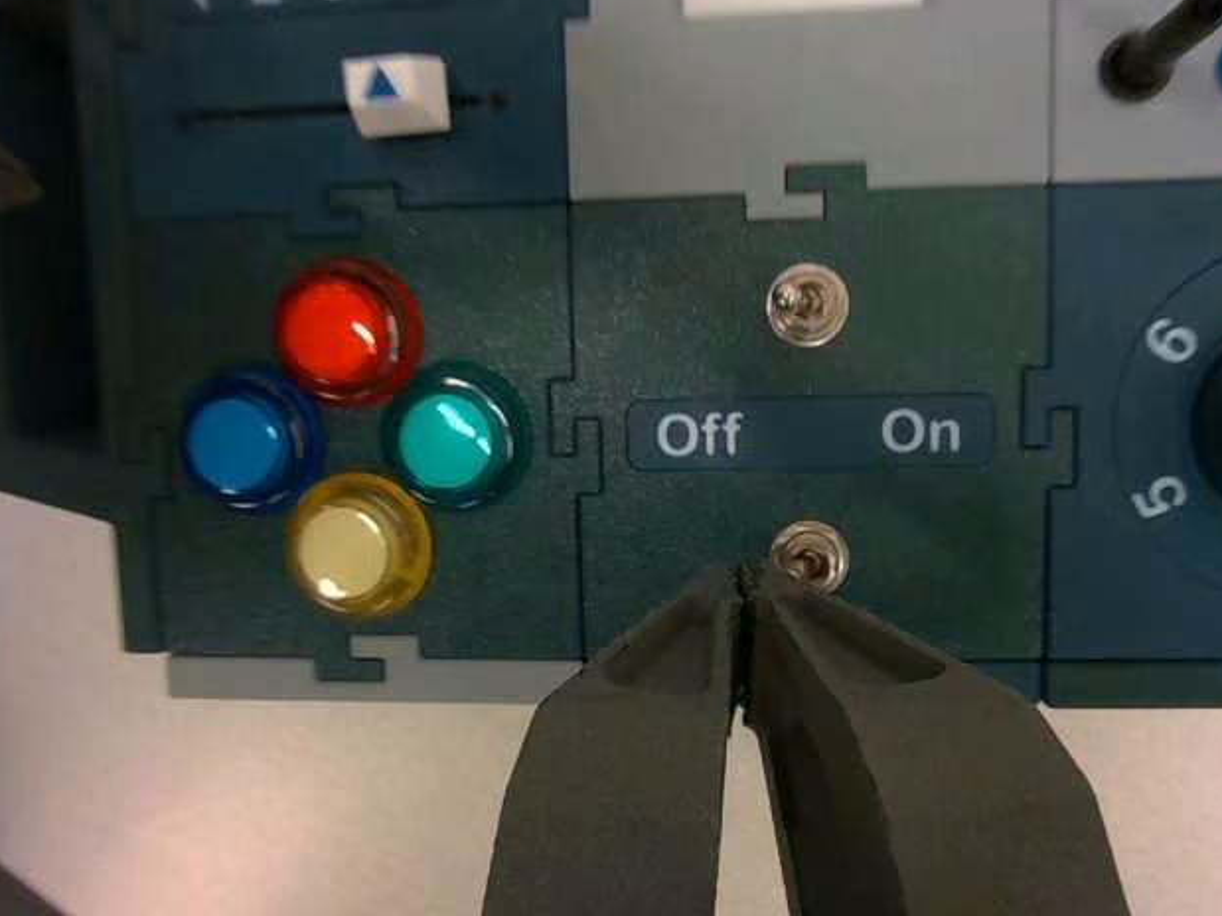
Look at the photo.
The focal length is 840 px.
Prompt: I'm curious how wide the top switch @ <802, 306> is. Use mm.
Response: 17

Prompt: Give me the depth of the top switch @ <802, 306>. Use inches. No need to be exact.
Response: 7

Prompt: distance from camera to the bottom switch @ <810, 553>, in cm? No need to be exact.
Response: 18

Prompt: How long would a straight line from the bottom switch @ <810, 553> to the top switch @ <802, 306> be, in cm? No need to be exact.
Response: 5

